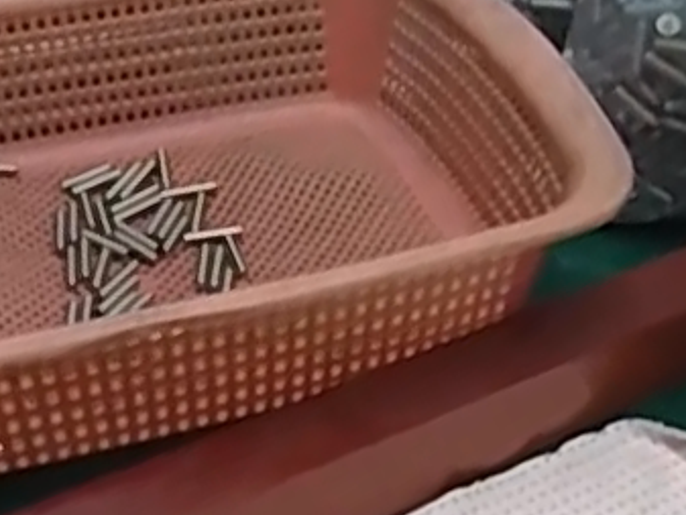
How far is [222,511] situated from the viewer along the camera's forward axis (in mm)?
306

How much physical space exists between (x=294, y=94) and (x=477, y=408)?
0.702 feet

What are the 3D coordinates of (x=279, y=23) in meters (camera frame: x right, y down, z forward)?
(-0.027, -0.100, 0.490)

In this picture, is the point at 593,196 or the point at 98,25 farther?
the point at 98,25

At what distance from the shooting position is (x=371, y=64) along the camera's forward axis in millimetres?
493

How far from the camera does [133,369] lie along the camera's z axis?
1.052ft

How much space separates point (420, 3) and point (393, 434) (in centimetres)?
20.3

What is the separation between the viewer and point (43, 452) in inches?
13.17

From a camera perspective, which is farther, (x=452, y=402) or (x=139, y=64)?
(x=139, y=64)

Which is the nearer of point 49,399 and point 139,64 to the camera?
point 49,399

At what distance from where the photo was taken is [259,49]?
49.4 centimetres

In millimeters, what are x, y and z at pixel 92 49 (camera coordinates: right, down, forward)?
(-105, -87, 472)

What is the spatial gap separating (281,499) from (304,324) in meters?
0.051

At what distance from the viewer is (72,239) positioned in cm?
44.1

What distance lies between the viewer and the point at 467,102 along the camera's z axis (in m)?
0.434

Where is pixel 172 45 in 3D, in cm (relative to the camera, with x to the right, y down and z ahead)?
(-7.3, -9.0, 48.1)

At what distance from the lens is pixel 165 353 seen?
0.321m

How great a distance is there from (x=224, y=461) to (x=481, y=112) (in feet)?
0.579

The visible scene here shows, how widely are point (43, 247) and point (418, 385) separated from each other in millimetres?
174

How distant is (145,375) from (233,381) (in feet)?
0.093

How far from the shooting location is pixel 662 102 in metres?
0.429
